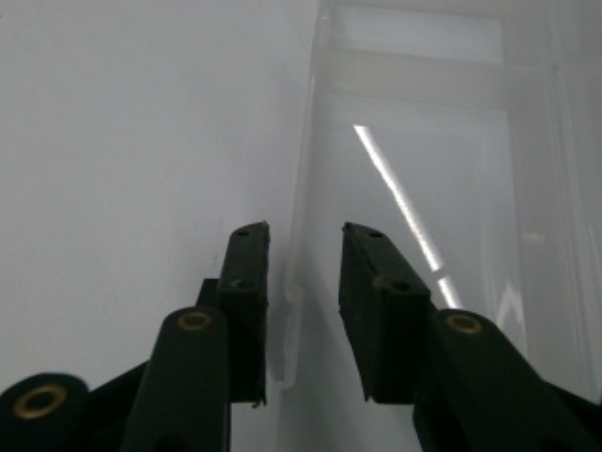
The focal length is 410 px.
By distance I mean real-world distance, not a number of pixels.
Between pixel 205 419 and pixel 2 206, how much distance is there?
0.115 m

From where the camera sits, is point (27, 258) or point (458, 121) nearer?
point (27, 258)

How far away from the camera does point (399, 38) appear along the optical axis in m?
0.153

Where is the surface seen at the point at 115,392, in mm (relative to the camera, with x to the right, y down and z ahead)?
(-29, 26, 62)

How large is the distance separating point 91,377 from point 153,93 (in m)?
0.094

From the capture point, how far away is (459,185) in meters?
0.134

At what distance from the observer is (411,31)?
0.154m

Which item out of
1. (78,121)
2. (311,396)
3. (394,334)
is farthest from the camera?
(78,121)

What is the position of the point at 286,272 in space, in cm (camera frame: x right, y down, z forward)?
(-0.4, 1.4, 12.1)

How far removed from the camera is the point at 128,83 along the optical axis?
0.140 metres

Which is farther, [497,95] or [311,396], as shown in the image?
[497,95]

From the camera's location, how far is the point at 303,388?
111 mm

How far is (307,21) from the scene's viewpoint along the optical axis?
0.153 meters

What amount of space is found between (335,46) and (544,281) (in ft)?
0.339

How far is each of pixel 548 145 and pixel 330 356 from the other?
100 millimetres

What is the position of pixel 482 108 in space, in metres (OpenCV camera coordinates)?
(0.061, -0.040, 0.145)

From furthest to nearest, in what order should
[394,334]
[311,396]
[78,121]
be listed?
1. [78,121]
2. [311,396]
3. [394,334]

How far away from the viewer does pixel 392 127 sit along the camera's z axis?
140 mm

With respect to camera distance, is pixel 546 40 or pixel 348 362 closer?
pixel 348 362

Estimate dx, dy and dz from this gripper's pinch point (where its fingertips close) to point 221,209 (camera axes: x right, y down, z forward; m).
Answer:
(-0.024, -0.011, 0.014)

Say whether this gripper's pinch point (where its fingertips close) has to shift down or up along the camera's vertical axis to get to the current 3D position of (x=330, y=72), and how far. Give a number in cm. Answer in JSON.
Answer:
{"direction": "up", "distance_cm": 6.1}

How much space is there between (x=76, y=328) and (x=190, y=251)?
3.9 centimetres

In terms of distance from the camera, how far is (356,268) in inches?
3.34

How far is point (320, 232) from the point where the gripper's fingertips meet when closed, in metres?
0.016

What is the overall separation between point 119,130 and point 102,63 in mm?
30

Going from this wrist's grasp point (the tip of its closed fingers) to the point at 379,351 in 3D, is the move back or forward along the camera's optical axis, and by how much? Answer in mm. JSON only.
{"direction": "back", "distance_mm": 40}

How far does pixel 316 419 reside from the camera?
0.109 m
